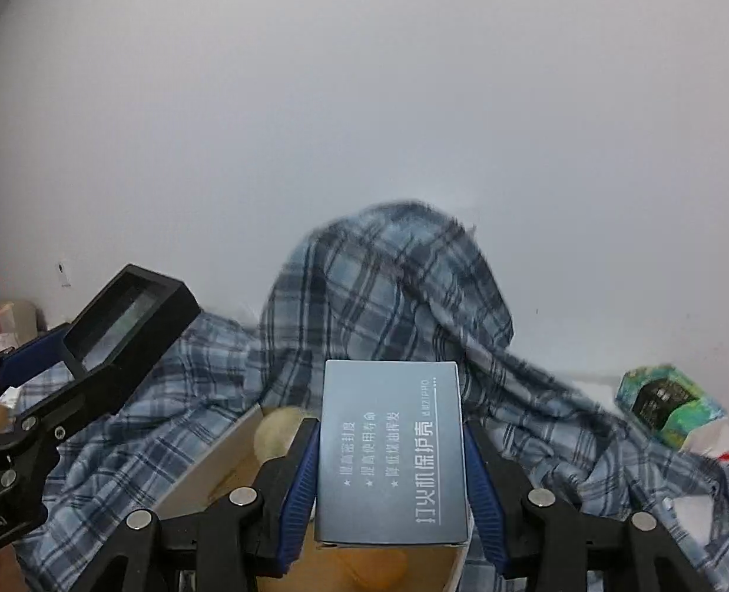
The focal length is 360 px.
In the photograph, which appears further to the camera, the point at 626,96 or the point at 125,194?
the point at 125,194

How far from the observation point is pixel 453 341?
33.2cm

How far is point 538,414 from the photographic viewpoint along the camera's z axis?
1.013 ft

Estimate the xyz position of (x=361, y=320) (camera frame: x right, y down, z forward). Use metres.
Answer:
(-0.003, 0.023, 0.339)

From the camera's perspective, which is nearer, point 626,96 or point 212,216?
point 626,96

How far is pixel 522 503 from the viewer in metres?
0.064

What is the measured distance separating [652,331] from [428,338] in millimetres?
345

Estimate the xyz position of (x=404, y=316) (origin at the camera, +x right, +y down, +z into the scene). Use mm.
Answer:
(37, 19, 333)

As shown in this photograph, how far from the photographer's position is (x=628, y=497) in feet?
0.705

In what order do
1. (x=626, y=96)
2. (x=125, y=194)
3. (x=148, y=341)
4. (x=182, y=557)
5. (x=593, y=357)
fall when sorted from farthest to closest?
(x=125, y=194) → (x=593, y=357) → (x=626, y=96) → (x=148, y=341) → (x=182, y=557)

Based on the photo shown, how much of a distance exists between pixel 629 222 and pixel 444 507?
1.448ft

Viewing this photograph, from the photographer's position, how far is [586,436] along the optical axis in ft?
0.890

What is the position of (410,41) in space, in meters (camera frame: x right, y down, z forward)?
(0.051, -0.323, 0.370)

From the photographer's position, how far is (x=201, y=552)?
5.1cm

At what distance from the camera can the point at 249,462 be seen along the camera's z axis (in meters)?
0.332

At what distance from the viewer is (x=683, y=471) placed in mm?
219

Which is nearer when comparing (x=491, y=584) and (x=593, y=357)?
(x=491, y=584)

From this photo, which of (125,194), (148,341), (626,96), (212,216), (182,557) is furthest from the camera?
(125,194)

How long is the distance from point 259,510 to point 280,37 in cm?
55.2

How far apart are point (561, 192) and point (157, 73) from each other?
2.229ft

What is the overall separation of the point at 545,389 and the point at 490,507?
0.280 m

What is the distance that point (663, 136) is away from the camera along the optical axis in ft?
0.991

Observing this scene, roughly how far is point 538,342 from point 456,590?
0.350 metres
